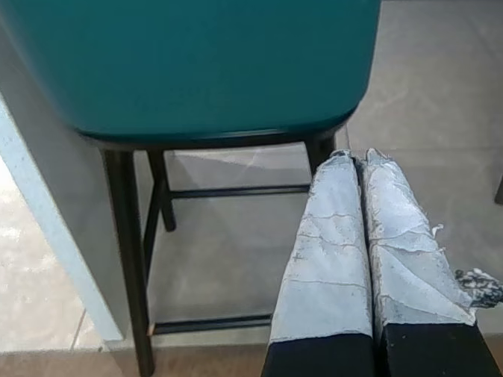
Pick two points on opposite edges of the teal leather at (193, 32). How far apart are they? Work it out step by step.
True span ~ 35.4 cm
Edges: (9, 32), (375, 32)
Span in the image = 375 - 9 = 366 px
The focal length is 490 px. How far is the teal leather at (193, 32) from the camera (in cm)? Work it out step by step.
Distance = focal length * true span / span in the image = 490 * 35.4 / 366 = 47.4 cm
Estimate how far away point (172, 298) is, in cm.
106.7
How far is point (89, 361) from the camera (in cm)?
95.4
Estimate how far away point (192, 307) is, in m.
1.052
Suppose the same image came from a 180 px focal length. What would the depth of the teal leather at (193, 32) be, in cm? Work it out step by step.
Distance = focal length * true span / span in the image = 180 * 35.4 / 366 = 17.4 cm
